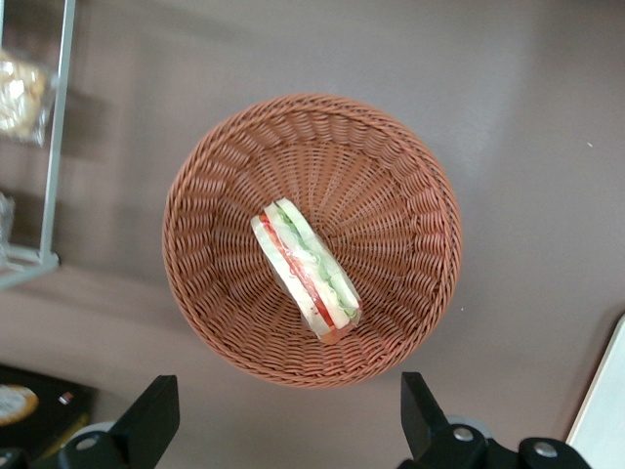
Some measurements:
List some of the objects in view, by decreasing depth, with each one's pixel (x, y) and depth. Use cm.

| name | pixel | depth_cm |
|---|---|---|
| white metal rack | [24, 264] | 42.3 |
| brown wicker basket | [380, 199] | 40.3 |
| black box | [39, 413] | 39.7 |
| plastic wrapped bread | [7, 205] | 37.3 |
| wrapped sandwich | [325, 297] | 32.0 |
| plastic wrapped bread | [26, 97] | 31.7 |

